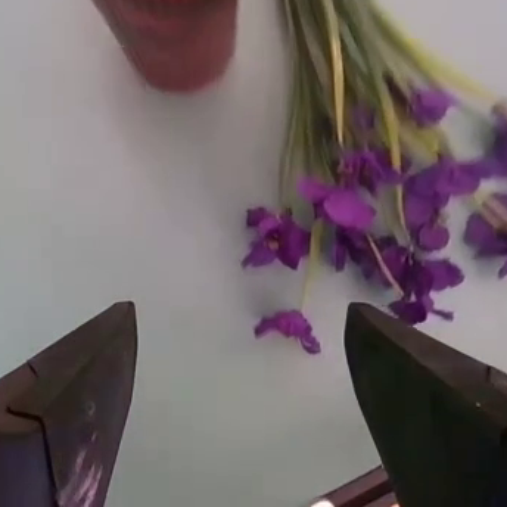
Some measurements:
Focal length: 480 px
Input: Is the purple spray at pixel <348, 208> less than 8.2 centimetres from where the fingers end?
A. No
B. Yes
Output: A
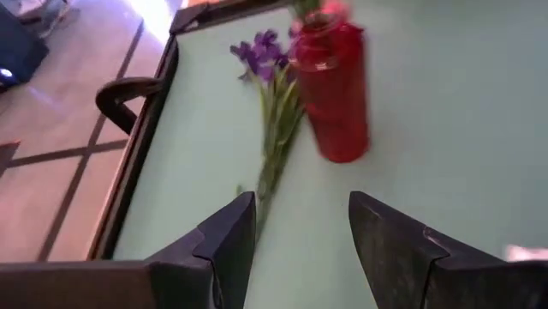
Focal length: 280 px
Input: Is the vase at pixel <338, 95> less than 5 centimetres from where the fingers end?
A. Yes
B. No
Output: B
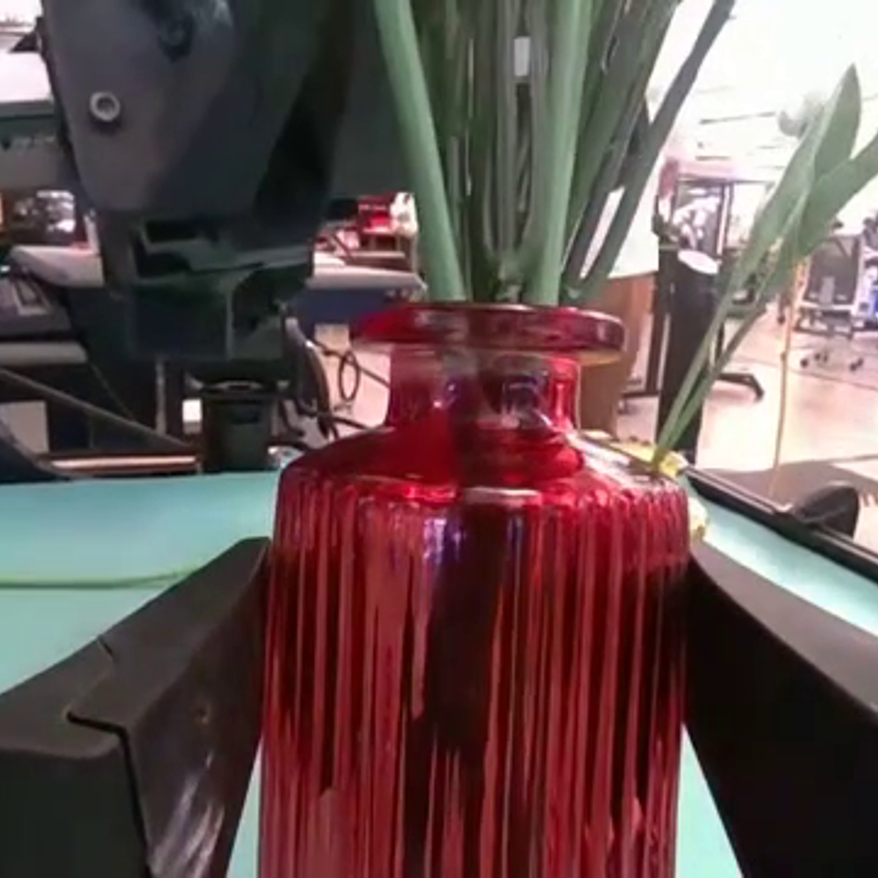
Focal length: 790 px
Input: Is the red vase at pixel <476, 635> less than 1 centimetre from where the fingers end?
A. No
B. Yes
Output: A
